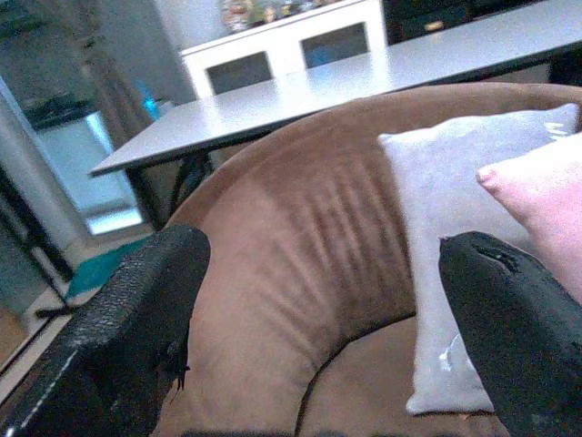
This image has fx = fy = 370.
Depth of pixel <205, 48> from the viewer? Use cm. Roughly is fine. The distance between the lens and pixel <205, 48> is 130 cm.
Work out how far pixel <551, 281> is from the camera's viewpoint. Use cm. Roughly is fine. Seen from the camera, pixel <551, 281> lies at a depth of 7 cm.
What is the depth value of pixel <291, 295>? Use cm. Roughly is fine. The scene depth at pixel <291, 295> is 58 cm.
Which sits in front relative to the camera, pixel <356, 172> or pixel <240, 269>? From the camera's viewpoint, the closer of pixel <356, 172> and pixel <240, 269> is pixel <240, 269>.
